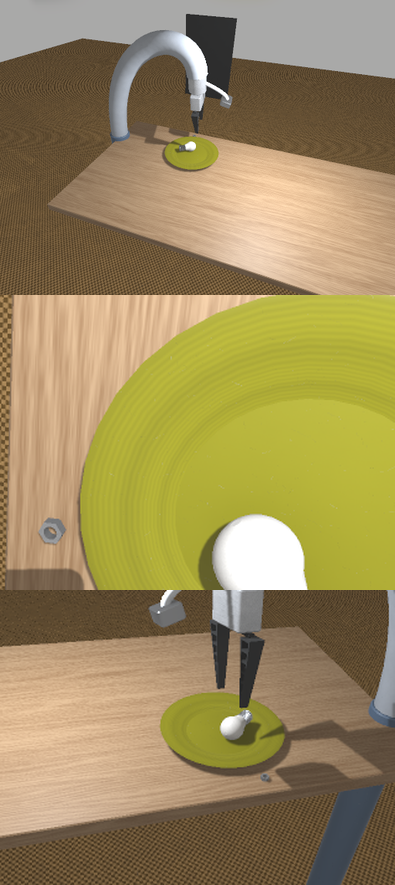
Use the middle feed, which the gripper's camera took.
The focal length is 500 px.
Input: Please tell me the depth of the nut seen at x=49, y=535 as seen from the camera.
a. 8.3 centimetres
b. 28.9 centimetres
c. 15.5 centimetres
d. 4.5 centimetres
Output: b
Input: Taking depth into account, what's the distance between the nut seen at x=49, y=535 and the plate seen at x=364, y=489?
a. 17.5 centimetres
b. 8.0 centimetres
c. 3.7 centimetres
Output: a
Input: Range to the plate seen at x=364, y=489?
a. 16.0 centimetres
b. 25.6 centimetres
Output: b
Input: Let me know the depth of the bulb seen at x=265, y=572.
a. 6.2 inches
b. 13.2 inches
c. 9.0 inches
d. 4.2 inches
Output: c
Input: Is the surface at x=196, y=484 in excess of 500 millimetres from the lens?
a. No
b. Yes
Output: a
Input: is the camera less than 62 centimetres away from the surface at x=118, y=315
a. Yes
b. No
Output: a
